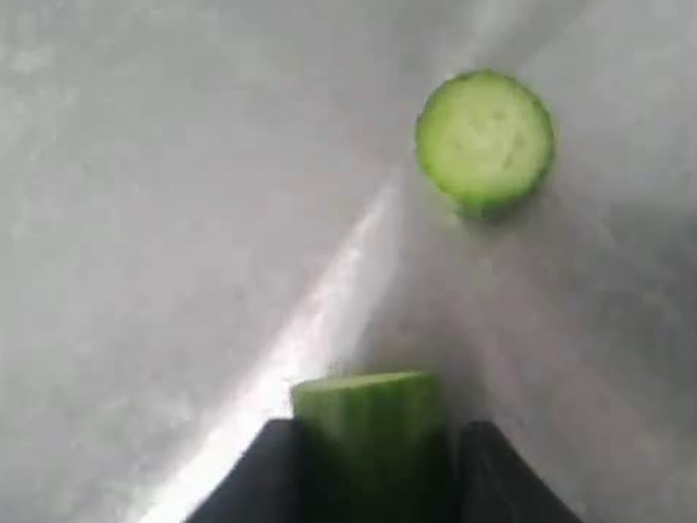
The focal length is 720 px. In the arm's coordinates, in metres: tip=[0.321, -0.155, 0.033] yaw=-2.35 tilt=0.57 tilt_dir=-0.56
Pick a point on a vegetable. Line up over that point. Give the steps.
Vegetable: pixel (375, 463)
Going straight down, the gripper lands at: (382, 474)
Offset right in the image: about 0.000 m
Offset up in the image: about 0.003 m
Image right, in the arm's axes = (cos(yaw), sin(yaw)) = (cos(-2.35), sin(-2.35)) = (-0.703, -0.711)
Image up, in the arm's axes = (-sin(yaw), cos(yaw)) = (0.711, -0.703)
Move = offset right * image right + offset up * image up = 0.000 * (-0.703, -0.711) + 0.003 * (0.711, -0.703) = (0.002, -0.002) m
Goal = tip + move = (0.321, -0.155) + (0.002, -0.002) = (0.323, -0.157) m
Distance to move = sqrt(0.002^2 + (-0.002)^2) = 0.003 m
Lined up already (within 0.02 m)? 0.003 < 0.02, so yes
